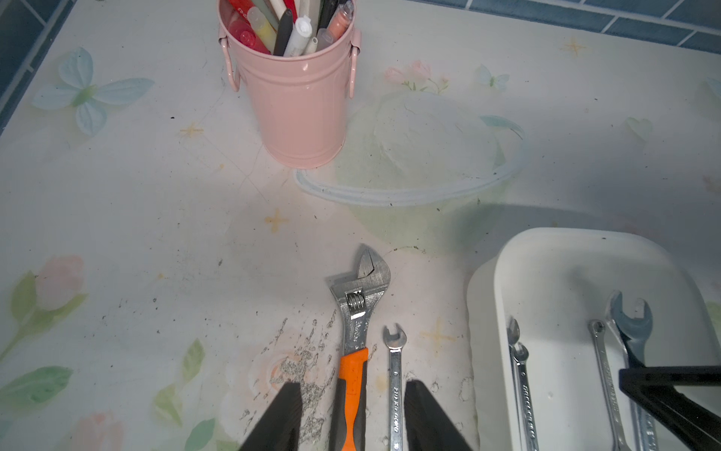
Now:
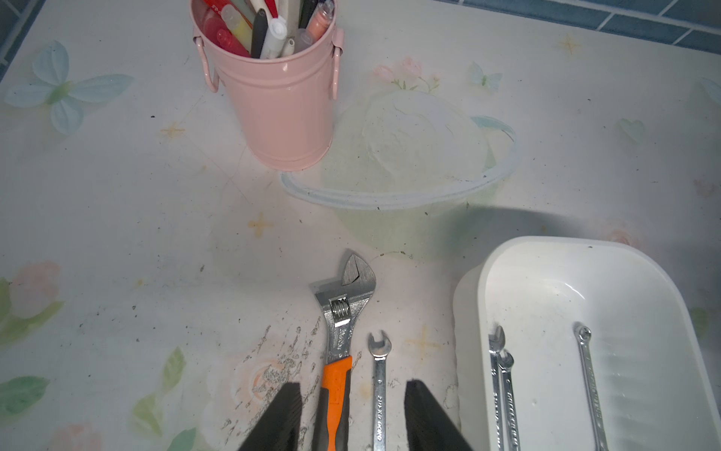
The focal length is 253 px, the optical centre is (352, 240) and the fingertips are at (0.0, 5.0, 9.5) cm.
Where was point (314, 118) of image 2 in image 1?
[330, 116]
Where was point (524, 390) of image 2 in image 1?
[539, 383]
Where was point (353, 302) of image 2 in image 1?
[368, 295]
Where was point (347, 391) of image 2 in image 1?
[364, 382]
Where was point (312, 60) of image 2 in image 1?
[332, 58]
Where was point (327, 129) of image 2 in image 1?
[341, 128]
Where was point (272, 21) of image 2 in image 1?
[298, 20]
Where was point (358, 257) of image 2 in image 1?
[373, 252]
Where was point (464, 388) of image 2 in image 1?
[480, 380]
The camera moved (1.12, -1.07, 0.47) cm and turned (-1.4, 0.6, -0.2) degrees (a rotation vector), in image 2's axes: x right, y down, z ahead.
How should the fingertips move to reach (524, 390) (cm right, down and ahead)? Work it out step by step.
Same point in image 1: (539, 383)
Lens distortion: small
Corrected for the turn = (539, 383) rotated by (1.4, -0.6, 0.2) degrees = (532, 375)
Shift in y = 375 − 390 = -15 px
Pixels from centre = 375 − 240 = 135 px
Depth = (focal length × move down − pixels from centre × move ahead) ÷ shift = (253 × (-1.07) − 135 × 0.47) ÷ (-15) = (-270.71 − 63.45) ÷ (-15) = -334.16 ÷ (-15) = 22.3 cm
Right of the camera ≈ 15.3 cm
Down from the camera ≈ 12.3 cm
From the fingertips = (right, down, depth) − fingertips = (15.3, 12.3, 22.3) − (0.0, 5.0, 9.5) = (15.3, 7.3, 12.8) cm
Between the fingers? no
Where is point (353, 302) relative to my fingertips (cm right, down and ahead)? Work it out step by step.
Same point in image 1: (368, 295)
Lens distortion: small
Corrected for the turn = (368, 295) rotated by (1.4, -0.6, 0.2) degrees = (365, 289)
Shift in y = 289 − 302 = -13 px
Pixels from centre = 289 − 240 = 49 px
Depth = (focal length × move down − pixels from centre × move ahead) ÷ shift = (253 × (-1.07) − 49 × 0.47) ÷ (-13) = (-270.71 − 23.03) ÷ (-13) = -293.74 ÷ (-13) = 22.6 cm
Right of the camera ≈ 0.1 cm
Down from the camera ≈ 5.1 cm
From the fingertips = (right, down, depth) − fingertips = (0.1, 5.1, 22.6) − (0.0, 5.0, 9.5) = (0.1, 0.1, 13.1) cm
Between the fingers? no
